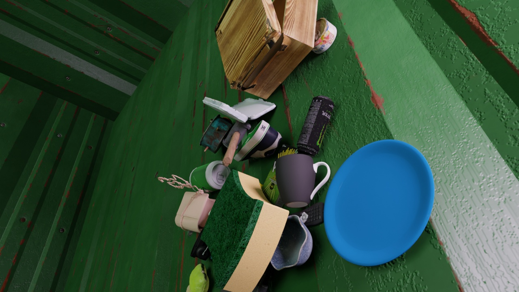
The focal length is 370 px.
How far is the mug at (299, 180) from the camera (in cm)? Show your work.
Opposite edges: (275, 172), (330, 172)
Actual span: about 11.9 cm
Span in pixels = 330 - 275 = 55 px
Distance from the camera = focal length * actual span / span in pixels = 370 * 11.9 / 55 = 80.1 cm
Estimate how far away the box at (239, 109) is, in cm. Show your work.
Opposite edges: (203, 103), (276, 105)
Actual span: about 22.2 cm
Span in pixels = sqrt((276 - 203)^2 + (105 - 103)^2) = 73 px
Distance from the camera = focal length * actual span / span in pixels = 370 * 22.2 / 73 = 112.5 cm
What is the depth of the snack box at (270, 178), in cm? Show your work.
Opposite edges: (286, 144), (270, 202)
Actual span: about 14.6 cm
Span in pixels = sqrt((286 - 270)^2 + (202 - 144)^2) = 60 px
Distance from the camera = focal length * actual span / span in pixels = 370 * 14.6 / 60 = 90.0 cm
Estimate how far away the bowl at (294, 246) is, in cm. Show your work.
Opposite edges: (300, 216), (278, 270)
Actual span: about 11.6 cm
Span in pixels = sqrt((300 - 278)^2 + (270 - 216)^2) = 58 px
Distance from the camera = focal length * actual span / span in pixels = 370 * 11.6 / 58 = 74.0 cm
